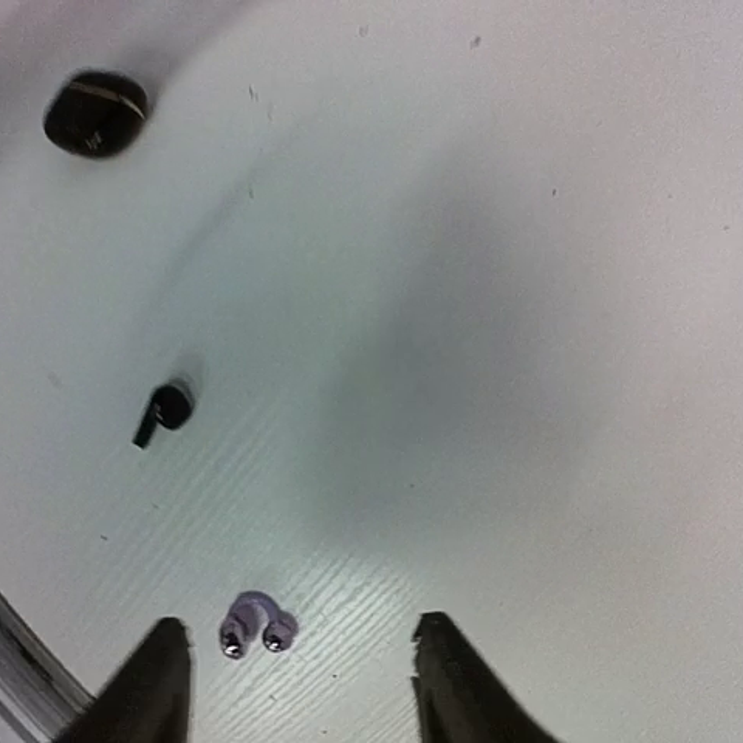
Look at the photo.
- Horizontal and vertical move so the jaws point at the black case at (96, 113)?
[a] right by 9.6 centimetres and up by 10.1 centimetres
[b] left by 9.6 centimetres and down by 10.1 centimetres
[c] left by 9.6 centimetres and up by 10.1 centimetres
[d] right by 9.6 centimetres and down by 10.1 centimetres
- [c]
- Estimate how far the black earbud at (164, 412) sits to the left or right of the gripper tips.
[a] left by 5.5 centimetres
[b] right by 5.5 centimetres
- [a]
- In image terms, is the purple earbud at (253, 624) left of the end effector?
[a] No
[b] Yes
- [b]
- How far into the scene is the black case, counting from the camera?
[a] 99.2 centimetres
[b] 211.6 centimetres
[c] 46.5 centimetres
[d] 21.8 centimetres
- [d]
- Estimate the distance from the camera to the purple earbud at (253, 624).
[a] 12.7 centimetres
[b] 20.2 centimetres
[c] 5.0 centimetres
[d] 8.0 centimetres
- [b]
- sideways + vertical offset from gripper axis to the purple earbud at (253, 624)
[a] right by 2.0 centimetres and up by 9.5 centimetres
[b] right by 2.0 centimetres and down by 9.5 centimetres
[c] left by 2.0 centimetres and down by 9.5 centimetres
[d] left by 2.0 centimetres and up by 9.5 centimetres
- [c]
